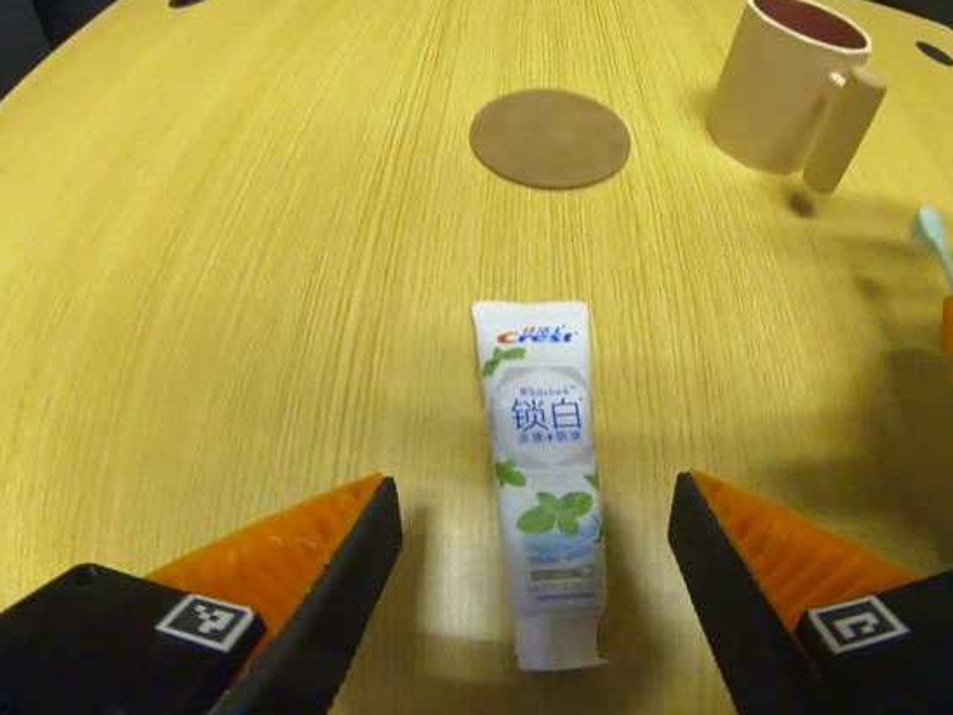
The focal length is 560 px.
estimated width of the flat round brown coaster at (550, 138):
94 millimetres.
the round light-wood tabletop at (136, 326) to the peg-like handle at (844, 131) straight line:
356 millimetres.
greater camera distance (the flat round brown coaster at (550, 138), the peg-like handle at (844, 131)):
The flat round brown coaster.
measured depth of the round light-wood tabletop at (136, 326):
209 millimetres.
